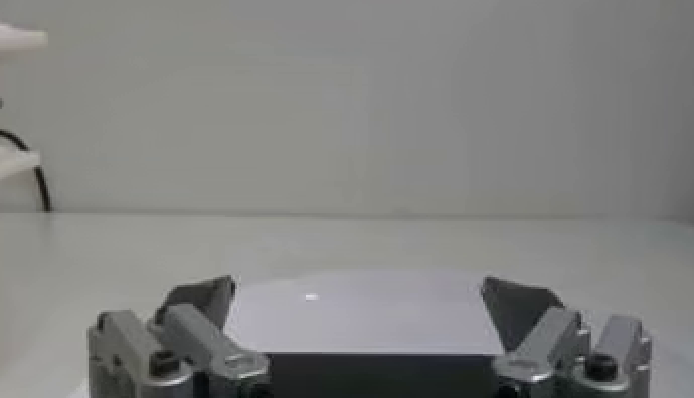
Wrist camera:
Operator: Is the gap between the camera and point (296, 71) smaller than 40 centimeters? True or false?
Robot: false
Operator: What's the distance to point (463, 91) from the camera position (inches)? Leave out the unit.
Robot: 24.0
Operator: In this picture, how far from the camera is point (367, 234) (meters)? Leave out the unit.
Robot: 0.598
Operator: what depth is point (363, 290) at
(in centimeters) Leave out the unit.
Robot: 44.0
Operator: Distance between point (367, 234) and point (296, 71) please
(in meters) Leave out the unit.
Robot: 0.164
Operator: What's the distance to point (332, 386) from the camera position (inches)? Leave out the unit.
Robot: 6.1
